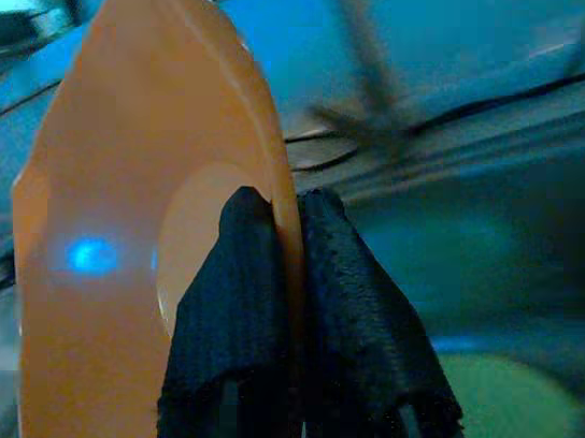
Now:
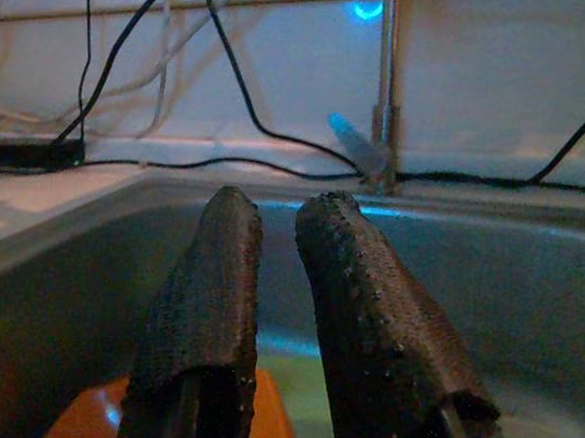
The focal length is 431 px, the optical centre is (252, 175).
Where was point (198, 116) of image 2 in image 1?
hidden
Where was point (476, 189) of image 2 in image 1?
[503, 113]
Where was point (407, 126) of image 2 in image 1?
[399, 73]
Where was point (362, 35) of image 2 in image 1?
out of view
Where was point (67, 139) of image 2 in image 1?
hidden
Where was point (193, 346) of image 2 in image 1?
on the gripper
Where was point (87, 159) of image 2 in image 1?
hidden
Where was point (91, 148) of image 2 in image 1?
hidden
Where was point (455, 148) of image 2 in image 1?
[462, 75]
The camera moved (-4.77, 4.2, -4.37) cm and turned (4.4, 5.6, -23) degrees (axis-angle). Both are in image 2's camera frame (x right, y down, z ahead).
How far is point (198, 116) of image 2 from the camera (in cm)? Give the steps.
Same point in image 1: hidden, so can't triangulate
Estimated depth ≈ 53.9 cm
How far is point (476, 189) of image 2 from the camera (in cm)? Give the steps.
Same point in image 1: (503, 113)
Lens distortion: small
With the camera's turn undone = (503, 113) rotated by (-4.4, -5.6, 23) degrees = (448, 237)
Disparity in y = 237 − 189 = 48 px
Pixels from centre = 237 − 175 = 62 px
Depth = (focal length × move down − pixels from centre × move ahead) / disparity = (431 × 4.2 − 62 × (-4.37)) / 48 = (1810.2 − (-270.94)) / 48 = 2081.14 / 48 = 43.4 cm
